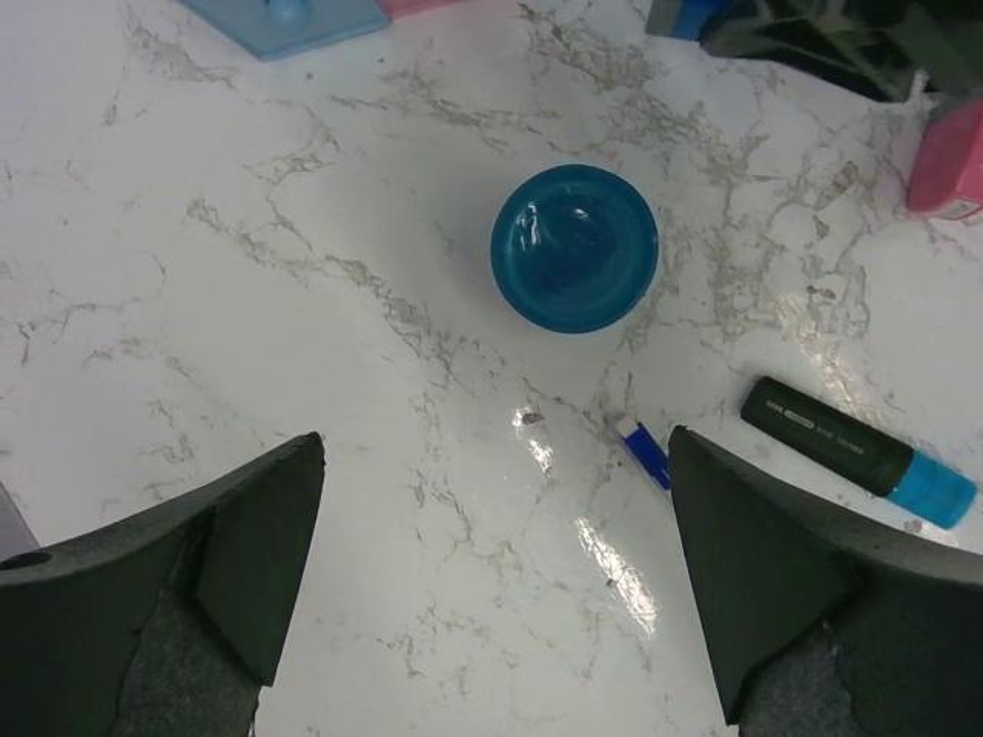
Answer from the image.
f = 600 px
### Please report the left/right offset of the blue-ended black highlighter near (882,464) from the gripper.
Around 6.9 in to the right.

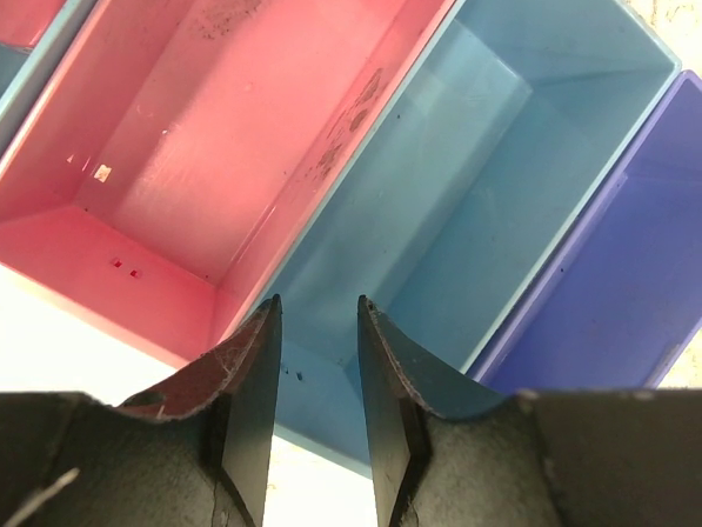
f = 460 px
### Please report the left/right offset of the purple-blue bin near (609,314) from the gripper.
Around 5.1 in to the right.

